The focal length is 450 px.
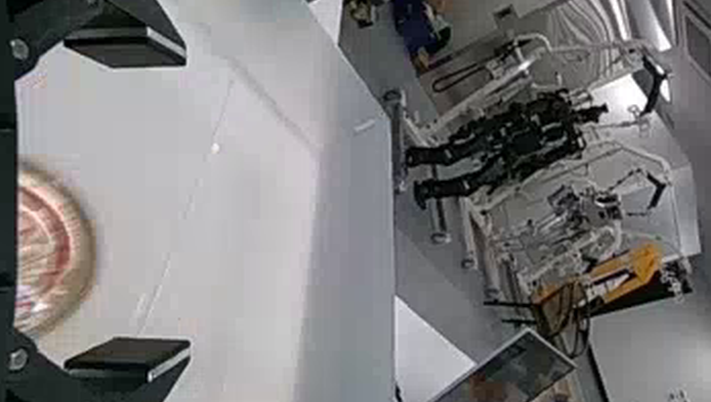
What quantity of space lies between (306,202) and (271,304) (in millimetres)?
116

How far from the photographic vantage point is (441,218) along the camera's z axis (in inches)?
128.58

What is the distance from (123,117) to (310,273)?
0.18 meters

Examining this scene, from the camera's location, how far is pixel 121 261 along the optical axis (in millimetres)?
247

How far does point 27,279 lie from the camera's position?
0.20 m

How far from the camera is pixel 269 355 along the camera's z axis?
0.31m

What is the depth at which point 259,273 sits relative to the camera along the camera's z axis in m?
0.33

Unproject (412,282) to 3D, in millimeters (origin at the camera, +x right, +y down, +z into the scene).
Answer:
(322, 451, 2459)

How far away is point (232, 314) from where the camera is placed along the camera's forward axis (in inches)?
11.66

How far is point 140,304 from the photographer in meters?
0.25

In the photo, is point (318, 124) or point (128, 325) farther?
point (318, 124)

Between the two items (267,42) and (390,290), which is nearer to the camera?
(390,290)

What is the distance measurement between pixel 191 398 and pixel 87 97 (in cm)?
18.1

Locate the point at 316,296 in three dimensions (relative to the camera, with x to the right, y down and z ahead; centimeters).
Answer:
(-3.1, 7.8, 36.7)

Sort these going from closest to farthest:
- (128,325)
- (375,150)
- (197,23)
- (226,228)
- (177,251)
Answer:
(128,325) → (177,251) → (226,228) → (197,23) → (375,150)

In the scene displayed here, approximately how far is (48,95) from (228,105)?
14.1cm

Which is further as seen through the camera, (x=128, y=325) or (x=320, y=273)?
(x=320, y=273)

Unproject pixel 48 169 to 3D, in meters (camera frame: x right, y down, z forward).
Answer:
(-0.152, -0.016, 0.232)

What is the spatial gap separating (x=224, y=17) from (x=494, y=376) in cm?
60.2

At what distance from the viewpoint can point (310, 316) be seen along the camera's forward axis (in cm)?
35.5

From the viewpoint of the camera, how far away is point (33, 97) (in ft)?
0.79

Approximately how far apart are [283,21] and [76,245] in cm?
24.5

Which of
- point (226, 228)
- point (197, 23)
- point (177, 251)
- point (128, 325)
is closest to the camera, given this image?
point (128, 325)
